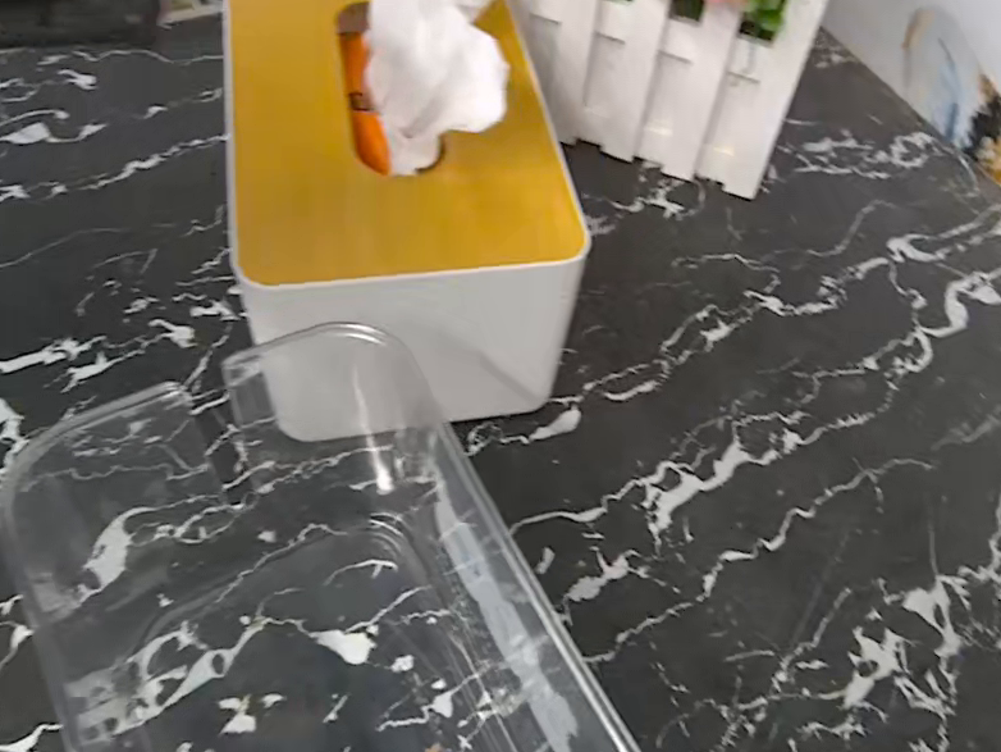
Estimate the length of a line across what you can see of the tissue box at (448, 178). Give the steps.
Physical span ≈ 12.9 cm
Edges: (228, 184), (568, 176)
Span in the image = √((568 - 228)² + (184 - 176)²) = 340 px
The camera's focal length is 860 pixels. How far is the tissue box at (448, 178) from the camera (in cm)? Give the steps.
Depth = focal length · physical span / span in the image = 860 · 12.9 / 340 = 32.6 cm
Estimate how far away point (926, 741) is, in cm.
33.2
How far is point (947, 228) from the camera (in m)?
0.513
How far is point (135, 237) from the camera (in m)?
0.424
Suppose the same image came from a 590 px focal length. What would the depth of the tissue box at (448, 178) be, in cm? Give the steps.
Depth = focal length · physical span / span in the image = 590 · 12.9 / 340 = 22.4 cm
